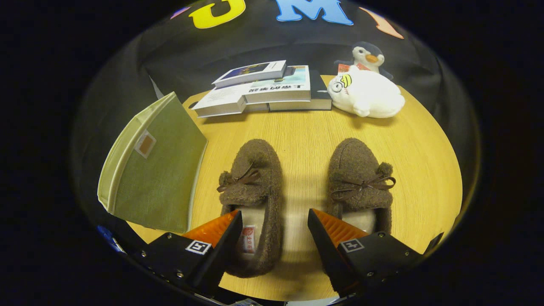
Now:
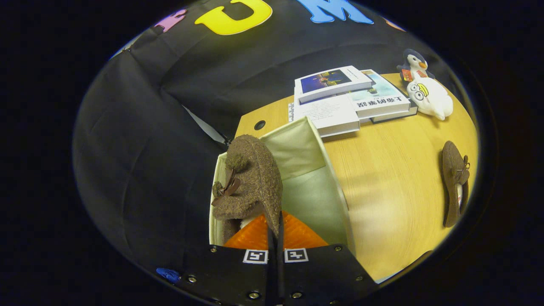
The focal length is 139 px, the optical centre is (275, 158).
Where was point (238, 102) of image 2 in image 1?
[190, 84]
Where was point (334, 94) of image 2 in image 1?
[243, 82]
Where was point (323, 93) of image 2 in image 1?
[234, 80]
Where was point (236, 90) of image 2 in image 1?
[192, 74]
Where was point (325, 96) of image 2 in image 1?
[236, 83]
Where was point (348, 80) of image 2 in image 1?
[262, 69]
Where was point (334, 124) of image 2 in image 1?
[214, 104]
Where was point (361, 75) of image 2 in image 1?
[279, 67]
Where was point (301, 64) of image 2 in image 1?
[247, 59]
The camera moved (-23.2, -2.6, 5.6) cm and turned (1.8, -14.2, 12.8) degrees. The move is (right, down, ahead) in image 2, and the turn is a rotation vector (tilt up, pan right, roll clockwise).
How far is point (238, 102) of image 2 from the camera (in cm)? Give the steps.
Same point in image 1: (190, 84)
Lens distortion: too large to triangulate
Depth by eye ≈ 69.9 cm
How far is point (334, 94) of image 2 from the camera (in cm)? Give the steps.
Same point in image 1: (243, 82)
Lens distortion: too large to triangulate
Depth by eye ≈ 33.5 cm
